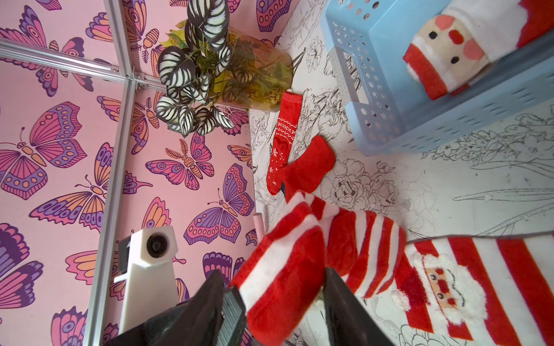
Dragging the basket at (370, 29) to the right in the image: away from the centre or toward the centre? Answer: away from the centre
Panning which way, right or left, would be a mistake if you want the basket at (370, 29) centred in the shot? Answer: left
